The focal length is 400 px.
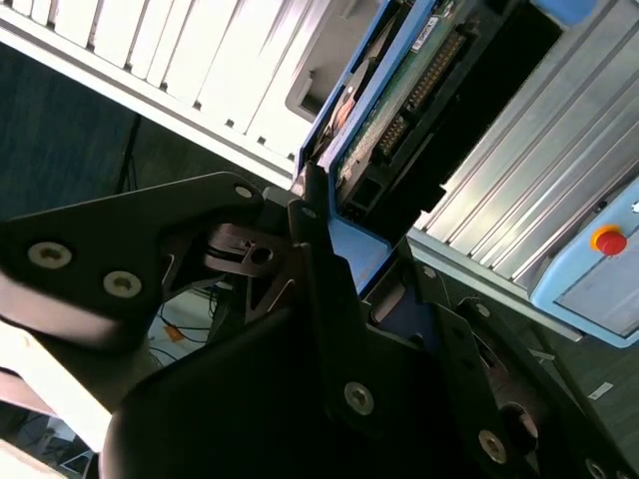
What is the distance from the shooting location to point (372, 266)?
0.142 metres

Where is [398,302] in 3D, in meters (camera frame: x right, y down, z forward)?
(0.026, 0.021, 0.126)

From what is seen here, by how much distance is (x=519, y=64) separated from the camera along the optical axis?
111mm

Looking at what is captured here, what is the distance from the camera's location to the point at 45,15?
0.394m

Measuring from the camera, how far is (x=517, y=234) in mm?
521

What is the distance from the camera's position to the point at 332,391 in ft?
0.216

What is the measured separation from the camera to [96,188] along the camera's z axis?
4.529ft

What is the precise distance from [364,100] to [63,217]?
11.7 centimetres

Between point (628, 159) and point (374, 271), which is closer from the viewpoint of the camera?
point (374, 271)

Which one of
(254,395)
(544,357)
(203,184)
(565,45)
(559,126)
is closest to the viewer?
(254,395)

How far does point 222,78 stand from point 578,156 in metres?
0.422

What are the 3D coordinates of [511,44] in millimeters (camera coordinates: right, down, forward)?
(54, -54, 110)

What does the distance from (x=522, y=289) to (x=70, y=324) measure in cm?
60.9

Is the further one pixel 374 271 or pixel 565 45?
pixel 565 45

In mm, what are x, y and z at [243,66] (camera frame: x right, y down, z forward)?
(-80, -181, 419)

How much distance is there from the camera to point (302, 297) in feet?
0.291

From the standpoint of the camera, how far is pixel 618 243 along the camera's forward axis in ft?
1.503

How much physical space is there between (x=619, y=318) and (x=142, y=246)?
676 mm

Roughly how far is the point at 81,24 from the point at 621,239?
0.637m

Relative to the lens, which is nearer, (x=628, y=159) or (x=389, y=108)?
(x=389, y=108)

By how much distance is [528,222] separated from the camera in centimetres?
51.2

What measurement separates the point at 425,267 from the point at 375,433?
7.7 cm

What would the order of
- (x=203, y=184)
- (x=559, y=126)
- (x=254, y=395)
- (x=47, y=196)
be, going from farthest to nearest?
(x=47, y=196)
(x=559, y=126)
(x=203, y=184)
(x=254, y=395)
